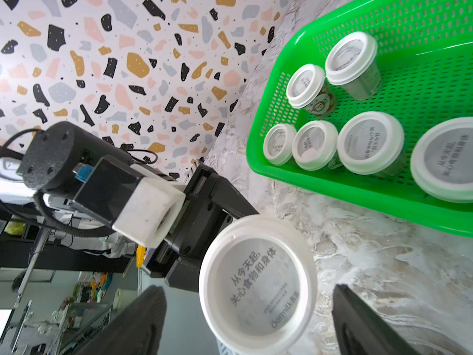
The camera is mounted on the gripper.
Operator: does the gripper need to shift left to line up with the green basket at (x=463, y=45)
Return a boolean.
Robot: false
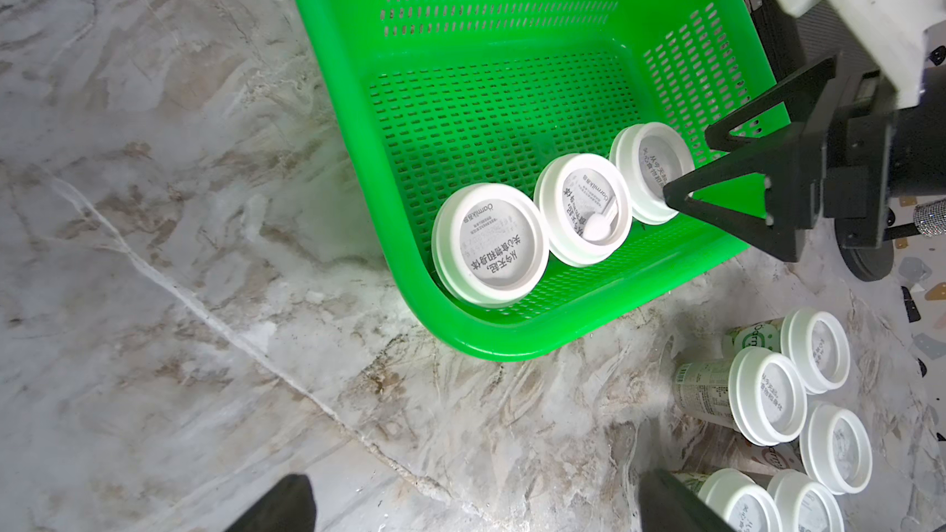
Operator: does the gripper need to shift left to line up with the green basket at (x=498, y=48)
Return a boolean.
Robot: false
